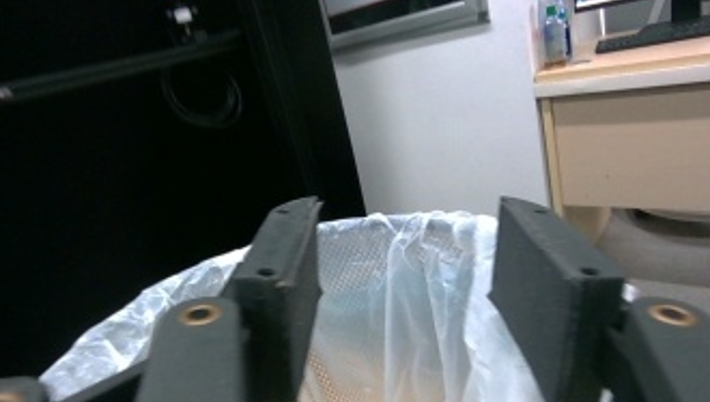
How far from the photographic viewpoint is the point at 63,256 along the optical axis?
1213mm

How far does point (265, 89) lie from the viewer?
1.52 meters

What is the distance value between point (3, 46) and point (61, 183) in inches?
13.18

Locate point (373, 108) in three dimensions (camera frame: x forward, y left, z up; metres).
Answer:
(1.693, -0.067, 0.334)

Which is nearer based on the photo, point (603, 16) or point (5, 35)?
point (5, 35)

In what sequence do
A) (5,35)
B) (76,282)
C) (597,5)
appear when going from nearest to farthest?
(5,35) → (76,282) → (597,5)

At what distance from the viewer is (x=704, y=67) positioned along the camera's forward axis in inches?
41.80

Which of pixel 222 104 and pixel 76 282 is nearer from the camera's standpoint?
pixel 76 282

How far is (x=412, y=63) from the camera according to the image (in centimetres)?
152.3

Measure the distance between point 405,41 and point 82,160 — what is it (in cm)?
99.9

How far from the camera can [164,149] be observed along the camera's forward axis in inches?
55.22

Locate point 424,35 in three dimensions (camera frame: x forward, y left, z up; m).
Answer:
(1.453, -0.219, 0.517)

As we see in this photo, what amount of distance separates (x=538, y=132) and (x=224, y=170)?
997mm

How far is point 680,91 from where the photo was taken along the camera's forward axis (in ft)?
3.69

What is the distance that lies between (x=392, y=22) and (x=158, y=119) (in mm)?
776

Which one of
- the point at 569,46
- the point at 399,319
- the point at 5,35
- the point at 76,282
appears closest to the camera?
the point at 399,319

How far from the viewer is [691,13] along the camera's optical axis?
56.37 inches

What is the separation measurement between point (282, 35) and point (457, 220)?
1.39 m

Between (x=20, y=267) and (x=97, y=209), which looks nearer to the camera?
(x=20, y=267)

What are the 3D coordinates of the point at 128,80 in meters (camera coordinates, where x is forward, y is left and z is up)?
(1.311, 0.628, 0.334)

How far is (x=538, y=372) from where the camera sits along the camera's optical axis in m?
0.09

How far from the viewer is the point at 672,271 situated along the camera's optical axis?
4.885 ft

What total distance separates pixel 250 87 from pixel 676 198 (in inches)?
51.67
